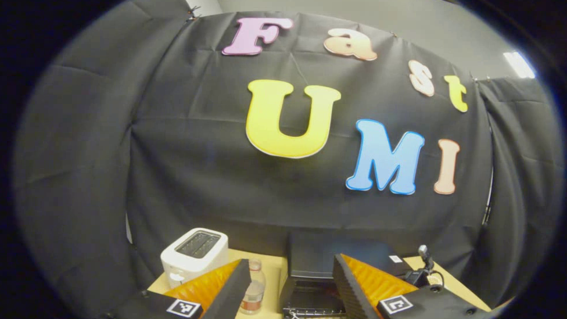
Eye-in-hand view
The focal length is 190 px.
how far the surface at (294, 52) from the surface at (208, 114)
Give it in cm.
46.1 centimetres
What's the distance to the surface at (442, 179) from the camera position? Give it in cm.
68.0 centimetres
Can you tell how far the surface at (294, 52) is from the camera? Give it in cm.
67.1 centimetres
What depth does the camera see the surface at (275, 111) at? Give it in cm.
68.0 centimetres
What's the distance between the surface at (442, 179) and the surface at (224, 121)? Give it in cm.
105.7 centimetres
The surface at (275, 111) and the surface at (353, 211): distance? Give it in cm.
54.4 centimetres
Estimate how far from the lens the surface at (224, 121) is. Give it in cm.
68.0 centimetres
